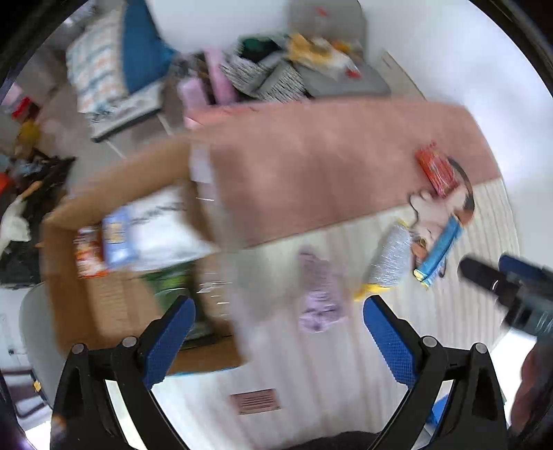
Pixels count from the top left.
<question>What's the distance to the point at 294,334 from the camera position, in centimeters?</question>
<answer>About 28.4 centimeters.</answer>
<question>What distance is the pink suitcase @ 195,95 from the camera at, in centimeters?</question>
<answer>About 67.4 centimeters.</answer>
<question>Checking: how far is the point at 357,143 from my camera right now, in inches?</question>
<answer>About 13.1 inches.</answer>
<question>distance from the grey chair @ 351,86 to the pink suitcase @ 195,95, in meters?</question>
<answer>About 0.642 meters.</answer>
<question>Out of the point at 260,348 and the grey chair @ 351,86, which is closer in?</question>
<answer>The point at 260,348.</answer>
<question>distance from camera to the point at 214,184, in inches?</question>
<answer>About 12.4 inches.</answer>
